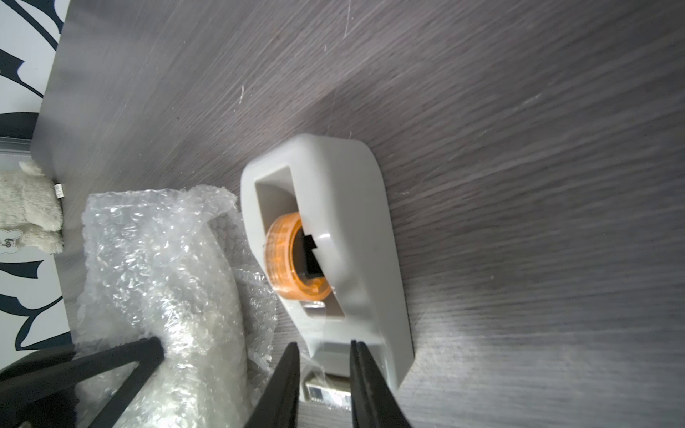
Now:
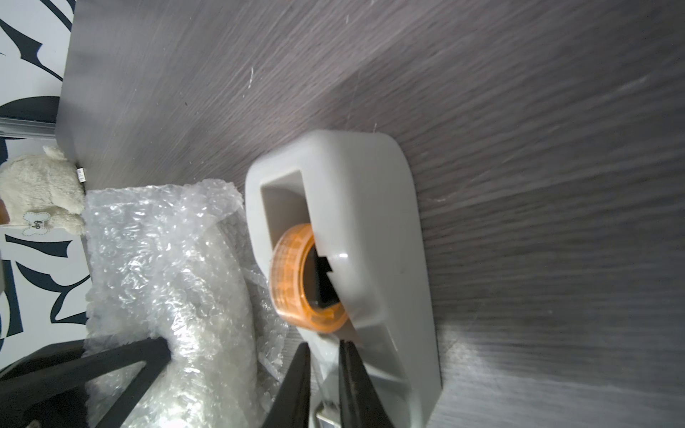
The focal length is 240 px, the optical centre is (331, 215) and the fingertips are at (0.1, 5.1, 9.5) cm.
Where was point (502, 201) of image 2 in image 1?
[451, 191]
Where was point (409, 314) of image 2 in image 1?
[382, 287]
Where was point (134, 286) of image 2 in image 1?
[129, 285]
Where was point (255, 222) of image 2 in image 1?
[251, 212]
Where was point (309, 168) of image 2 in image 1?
[296, 164]
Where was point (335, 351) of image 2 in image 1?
[321, 326]
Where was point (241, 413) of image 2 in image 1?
[233, 407]
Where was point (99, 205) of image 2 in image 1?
[99, 208]
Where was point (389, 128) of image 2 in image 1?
[362, 135]
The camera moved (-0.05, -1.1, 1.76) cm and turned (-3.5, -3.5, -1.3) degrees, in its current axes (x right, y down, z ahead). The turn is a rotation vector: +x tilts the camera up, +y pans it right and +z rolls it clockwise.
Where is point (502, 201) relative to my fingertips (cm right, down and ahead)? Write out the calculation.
Same point in image 1: (451, 191)
Lens distortion: small
With the camera's turn undone = (451, 191) rotated by (3.5, 3.5, 1.3) degrees = (472, 178)
Disparity in x = 472 - 502 = -30 px
Pixels from centre = 472 - 331 = 141 px
Depth = (focal length * move right - pixels from centre * move ahead) / disparity = (240 * (-0.05) - 141 * 1.76) / (-30) = (-12 - 248.16) / (-30) = -260.16 / (-30) = 8.7 cm
Right of the camera = (x - centre x) * depth / focal length = (502 - 331) * 8.7 / 240 = 6.2 cm
Down from the camera = (y - centre y) * depth / focal length = (201 - 215) * 8.7 / 240 = -0.5 cm
From the fingertips = (right, down, depth) - fingertips = (6.2, -0.5, 8.7) - (0.1, 5.1, 9.5) = (6.1, -5.6, -0.8) cm
Between the fingers? no
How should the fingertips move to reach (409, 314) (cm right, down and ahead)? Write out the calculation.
Same point in image 1: (382, 287)
Lens distortion: small
With the camera's turn undone = (382, 287) rotated by (3.5, 3.5, 1.3) degrees = (395, 274)
Disparity in y = 274 - 314 = -40 px
Pixels from centre = 274 - 215 = 59 px
Depth = (focal length * move down - pixels from centre * move ahead) / disparity = (240 * (-1.1) - 59 * 1.76) / (-40) = (-264 - 103.84) / (-40) = -367.84 / (-40) = 9.2 cm
Right of the camera ~ 3.0 cm
Down from the camera ~ 3.5 cm
From the fingertips = (right, down, depth) - fingertips = (3.0, 3.5, 9.2) - (0.1, 5.1, 9.5) = (2.9, -1.6, -0.3) cm
Between the fingers? maybe
